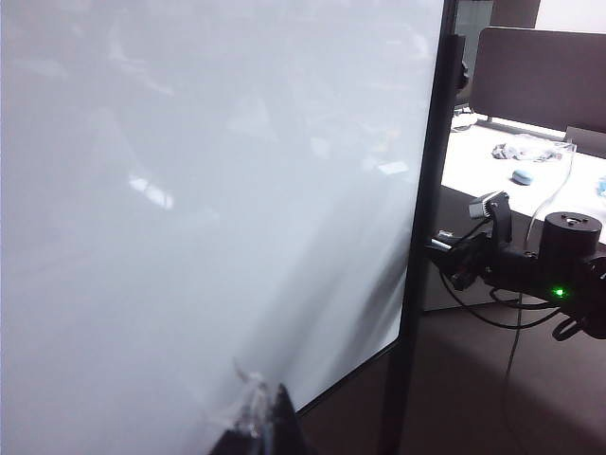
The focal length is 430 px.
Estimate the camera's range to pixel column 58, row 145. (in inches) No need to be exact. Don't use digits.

eleven inches

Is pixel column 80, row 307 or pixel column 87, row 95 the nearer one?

pixel column 87, row 95

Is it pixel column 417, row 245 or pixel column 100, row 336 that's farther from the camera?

pixel column 417, row 245

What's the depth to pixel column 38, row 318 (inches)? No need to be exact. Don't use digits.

twelve inches

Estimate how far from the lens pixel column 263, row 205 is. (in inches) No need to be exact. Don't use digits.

seventeen inches

